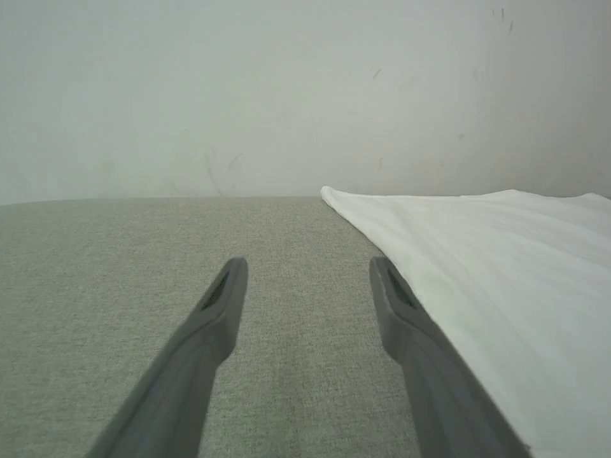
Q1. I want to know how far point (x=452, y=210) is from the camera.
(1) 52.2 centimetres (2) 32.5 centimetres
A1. 2

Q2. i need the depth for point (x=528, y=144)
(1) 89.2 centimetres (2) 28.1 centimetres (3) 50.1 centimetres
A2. 3

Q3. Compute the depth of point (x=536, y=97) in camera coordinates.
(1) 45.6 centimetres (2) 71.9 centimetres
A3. 1

